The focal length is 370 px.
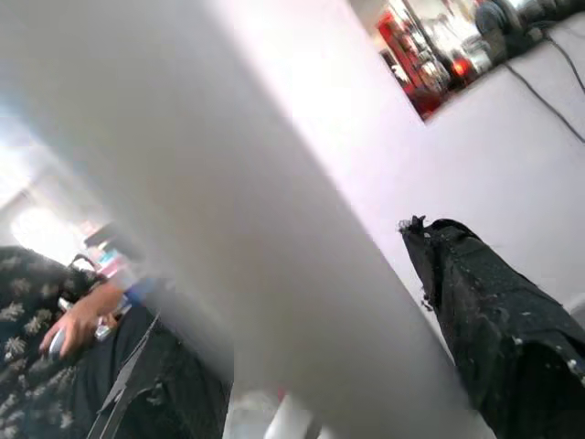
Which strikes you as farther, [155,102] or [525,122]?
[525,122]

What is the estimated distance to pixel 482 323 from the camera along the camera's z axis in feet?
0.211

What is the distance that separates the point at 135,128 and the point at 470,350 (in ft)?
0.242

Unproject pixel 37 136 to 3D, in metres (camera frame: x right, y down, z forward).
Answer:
(-0.046, -0.014, 0.065)

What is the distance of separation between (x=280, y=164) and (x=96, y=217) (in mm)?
36

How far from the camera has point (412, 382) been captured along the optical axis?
75 millimetres

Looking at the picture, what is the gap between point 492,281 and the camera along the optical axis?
0.068 meters

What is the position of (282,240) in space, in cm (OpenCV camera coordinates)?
(-0.2, 0.5, 7.2)

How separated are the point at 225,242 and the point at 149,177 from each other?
18 mm

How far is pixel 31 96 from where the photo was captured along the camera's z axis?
0.063 meters

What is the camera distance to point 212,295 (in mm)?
74

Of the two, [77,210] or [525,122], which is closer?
[77,210]

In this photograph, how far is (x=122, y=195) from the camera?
0.220 feet

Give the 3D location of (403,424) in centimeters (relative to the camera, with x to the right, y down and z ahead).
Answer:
(2.2, 4.3, 7.5)

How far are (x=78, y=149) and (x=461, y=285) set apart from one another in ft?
0.248

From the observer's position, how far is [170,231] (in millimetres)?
70

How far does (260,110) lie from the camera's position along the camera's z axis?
7.2 cm

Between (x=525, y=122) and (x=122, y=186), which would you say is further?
(x=525, y=122)

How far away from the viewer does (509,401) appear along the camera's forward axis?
0.201 ft
